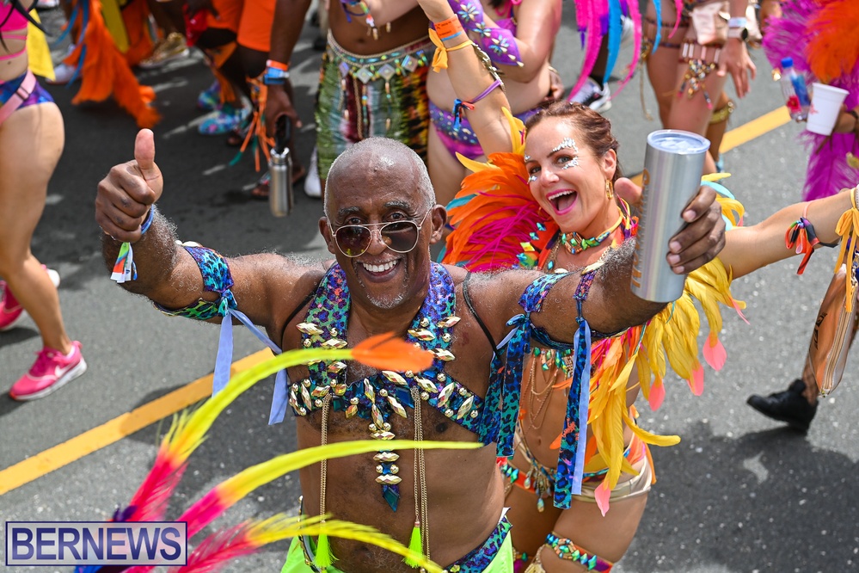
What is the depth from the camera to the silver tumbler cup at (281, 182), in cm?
477.7
